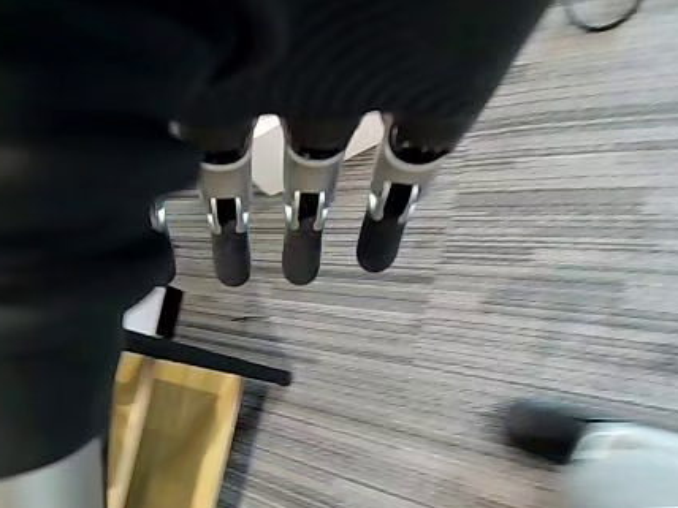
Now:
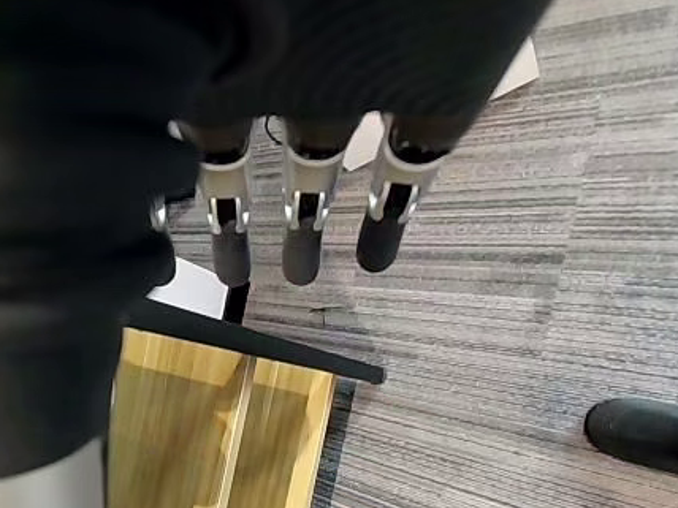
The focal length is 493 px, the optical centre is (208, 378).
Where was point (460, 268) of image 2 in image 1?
[352, 285]
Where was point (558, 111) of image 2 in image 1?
hidden
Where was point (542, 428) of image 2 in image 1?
[412, 424]
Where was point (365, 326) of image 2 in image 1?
[277, 334]
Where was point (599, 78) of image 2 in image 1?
hidden
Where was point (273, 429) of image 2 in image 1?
[187, 424]
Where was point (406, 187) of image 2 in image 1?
on the gripper
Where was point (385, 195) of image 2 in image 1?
on the gripper
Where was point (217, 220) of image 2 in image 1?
on the gripper
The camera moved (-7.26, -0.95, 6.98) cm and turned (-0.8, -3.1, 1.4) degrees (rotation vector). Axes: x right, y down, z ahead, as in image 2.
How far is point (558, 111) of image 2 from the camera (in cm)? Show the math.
Match in image 1: hidden, so can't triangulate
Depth by eye ≈ 55.8 cm
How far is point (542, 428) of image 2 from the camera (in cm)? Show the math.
Match in image 1: (412, 424)
Lens distortion: small
Without the rotation = (412, 424) rotated by (0.8, 3.1, -1.4) degrees = (445, 413)
Shift in x = 445 - 542 = -97 px
Pixels from centre = 445 - 208 = 237 px
Depth = (focal length * move right - pixels from centre * move ahead) / shift = (493 * (-7.26) - 237 * 6.98) / (-97) = (-3579.18 - 1654.26) / (-97) = -5233.44 / (-97) = 54.0 cm
